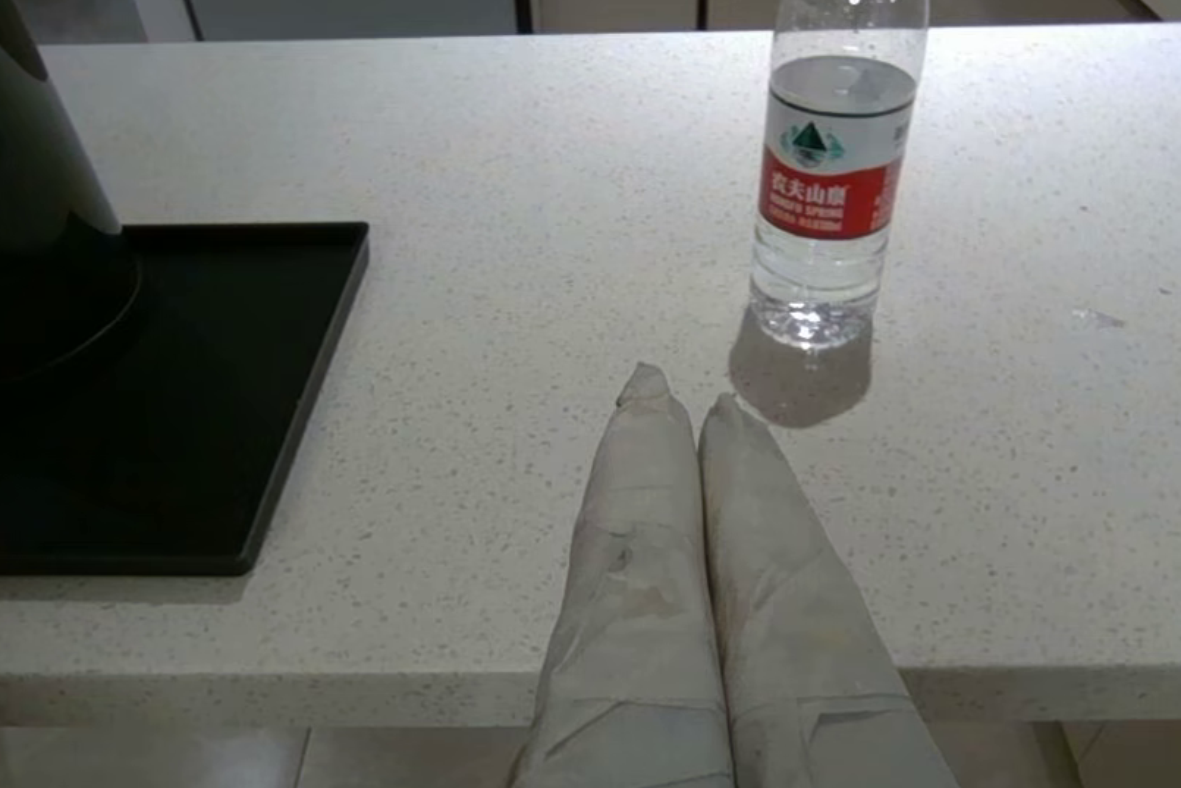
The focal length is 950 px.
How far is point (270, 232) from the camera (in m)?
0.52
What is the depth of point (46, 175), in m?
0.41
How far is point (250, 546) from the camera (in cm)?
36.2
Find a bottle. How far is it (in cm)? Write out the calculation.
Pixel: (834, 281)
Edges: (765, 148), (901, 162)
Span in pixels = √((901 − 765)² + (162 − 148)²) = 137 px
True span ≈ 5.7 cm
Depth = focal length × true span / span in pixels = 950 × 5.7 / 137 = 39.5 cm
